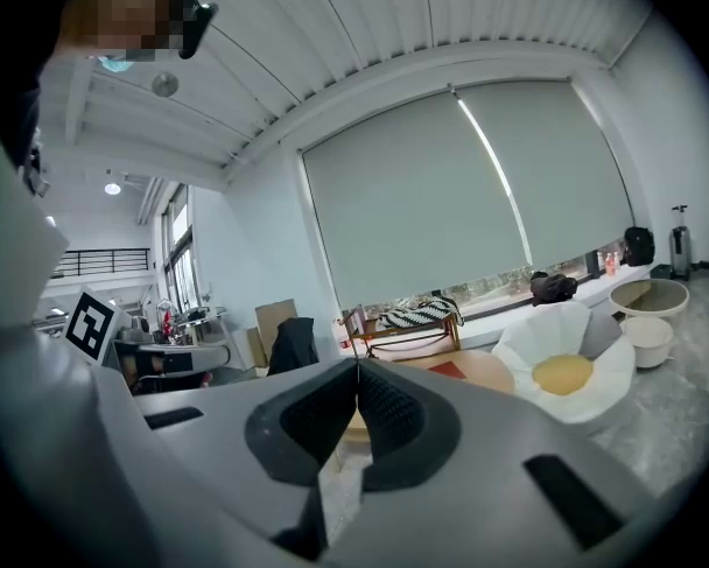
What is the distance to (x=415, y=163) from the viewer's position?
4.201 feet

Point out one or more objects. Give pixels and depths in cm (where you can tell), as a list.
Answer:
- book (451, 370): 74.1 cm
- sofa (574, 371)

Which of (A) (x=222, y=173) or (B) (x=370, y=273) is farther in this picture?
(A) (x=222, y=173)

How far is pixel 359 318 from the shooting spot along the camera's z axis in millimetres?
1134

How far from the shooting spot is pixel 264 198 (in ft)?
5.58

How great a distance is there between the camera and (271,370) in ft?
3.94

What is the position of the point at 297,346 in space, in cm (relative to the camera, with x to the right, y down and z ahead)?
(-40.0, 44.9, 119.0)

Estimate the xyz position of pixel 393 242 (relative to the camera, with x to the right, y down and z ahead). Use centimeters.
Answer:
(33.5, -35.9, 145.8)

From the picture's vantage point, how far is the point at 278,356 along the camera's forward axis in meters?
1.23

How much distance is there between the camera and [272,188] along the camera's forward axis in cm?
164.2

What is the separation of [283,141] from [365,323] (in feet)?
6.69

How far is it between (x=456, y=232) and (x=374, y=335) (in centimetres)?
102.0

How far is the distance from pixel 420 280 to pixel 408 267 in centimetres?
14.6

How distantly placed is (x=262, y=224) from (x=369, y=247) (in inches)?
47.04

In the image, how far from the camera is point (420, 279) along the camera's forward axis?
1.42 m

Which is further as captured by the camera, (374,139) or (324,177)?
(324,177)

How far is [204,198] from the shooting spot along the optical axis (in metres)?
2.23

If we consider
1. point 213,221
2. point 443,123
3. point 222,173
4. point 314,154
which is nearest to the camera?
point 443,123
